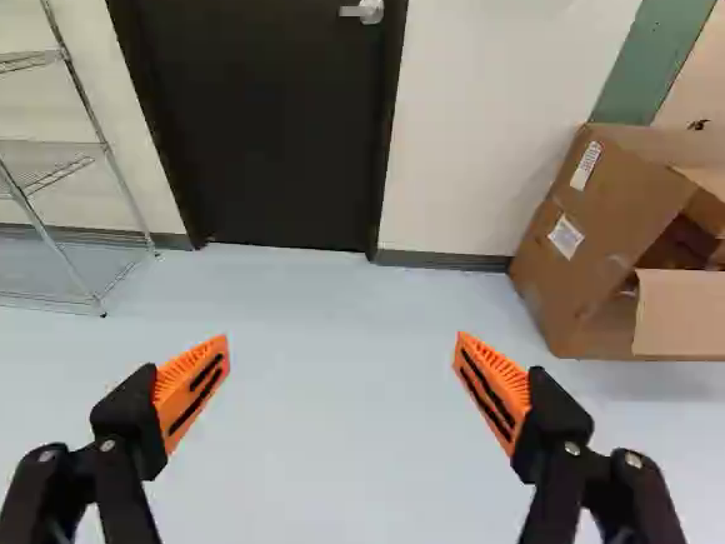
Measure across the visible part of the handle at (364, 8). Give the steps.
Physical size ≈ 14.6 cm
Endpoints: (339, 8), (384, 8)
Size in pixels = 384 − 339 = 45 px
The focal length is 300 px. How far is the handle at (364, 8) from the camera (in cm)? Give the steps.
Distance from the camera = focal length × physical size ÷ size in pixels = 300 × 14.6 ÷ 45 = 97.3 cm
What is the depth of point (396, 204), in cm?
132.7
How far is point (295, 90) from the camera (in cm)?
114.0
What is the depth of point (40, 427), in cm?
87.7
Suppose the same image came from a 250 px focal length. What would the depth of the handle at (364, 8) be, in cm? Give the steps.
Distance from the camera = focal length × physical size ÷ size in pixels = 250 × 14.6 ÷ 45 = 81.1 cm
